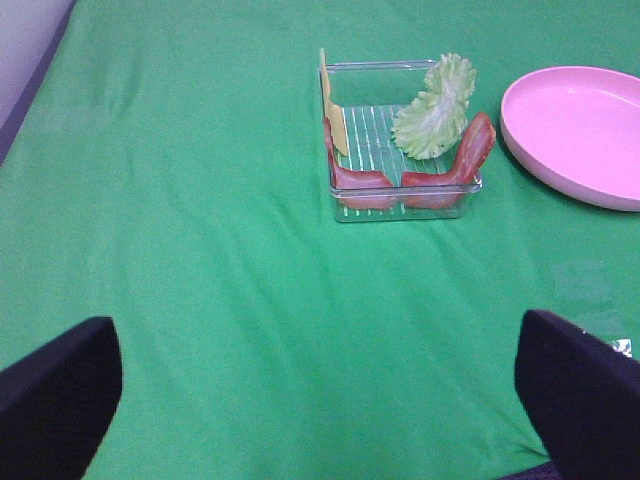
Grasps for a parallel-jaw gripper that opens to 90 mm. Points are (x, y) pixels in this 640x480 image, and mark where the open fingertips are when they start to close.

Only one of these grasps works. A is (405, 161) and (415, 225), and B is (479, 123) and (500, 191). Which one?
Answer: A

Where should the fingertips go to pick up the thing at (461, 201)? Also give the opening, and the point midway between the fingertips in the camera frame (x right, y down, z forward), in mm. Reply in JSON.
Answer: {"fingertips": [[312, 142], [339, 141]], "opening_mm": 28, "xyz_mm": [8, -78, 504]}

